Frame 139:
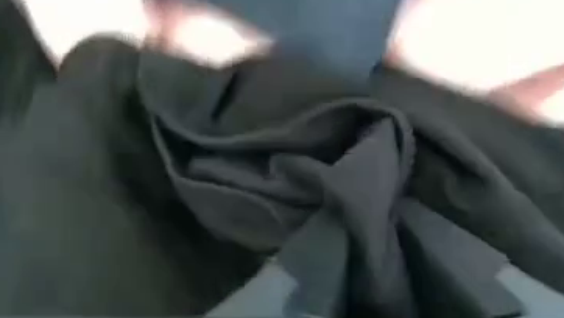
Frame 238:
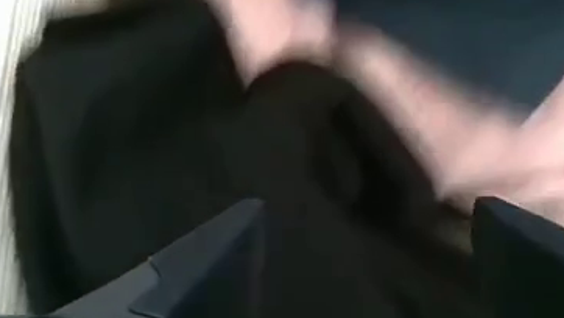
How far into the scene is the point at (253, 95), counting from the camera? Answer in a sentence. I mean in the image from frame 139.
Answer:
The distance between the camera and the point at (253, 95) comes out to 146 mm.
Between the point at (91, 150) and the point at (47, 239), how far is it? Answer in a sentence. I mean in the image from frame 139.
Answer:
The real-world distance between the point at (47, 239) and the point at (91, 150) is approximately 28 mm.
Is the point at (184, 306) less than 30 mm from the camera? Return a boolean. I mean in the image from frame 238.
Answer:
False
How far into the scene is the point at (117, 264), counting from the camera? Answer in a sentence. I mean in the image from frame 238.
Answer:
The camera sees the point at (117, 264) at a depth of 181 mm.
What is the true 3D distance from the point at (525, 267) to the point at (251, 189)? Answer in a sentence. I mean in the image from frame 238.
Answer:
The point at (525, 267) and the point at (251, 189) sit about 127 mm from each other.
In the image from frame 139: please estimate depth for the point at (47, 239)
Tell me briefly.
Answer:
The depth at the point at (47, 239) is 142 mm.
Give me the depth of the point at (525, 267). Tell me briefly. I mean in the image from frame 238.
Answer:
The depth at the point at (525, 267) is 80 mm.
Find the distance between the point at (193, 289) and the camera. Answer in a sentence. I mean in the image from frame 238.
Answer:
The point at (193, 289) appears at a camera distance of 69 mm.
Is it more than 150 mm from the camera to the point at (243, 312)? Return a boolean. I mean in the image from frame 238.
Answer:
False
